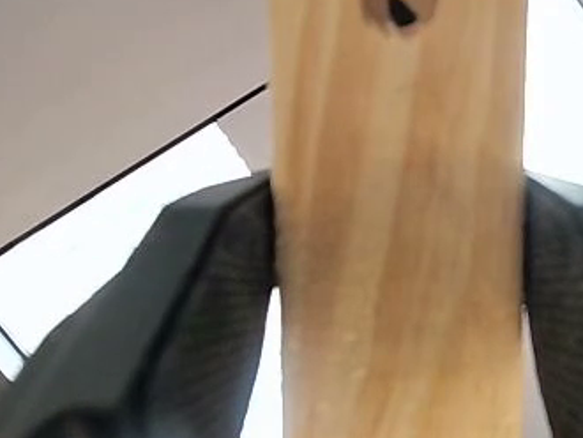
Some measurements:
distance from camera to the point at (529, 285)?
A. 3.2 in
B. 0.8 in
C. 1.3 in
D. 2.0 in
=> A.
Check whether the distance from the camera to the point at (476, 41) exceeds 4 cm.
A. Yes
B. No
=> A.
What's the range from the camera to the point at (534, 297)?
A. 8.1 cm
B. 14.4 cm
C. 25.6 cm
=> A.
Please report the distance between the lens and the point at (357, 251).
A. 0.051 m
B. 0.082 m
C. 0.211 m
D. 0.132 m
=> B.
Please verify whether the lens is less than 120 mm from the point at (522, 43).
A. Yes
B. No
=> A.
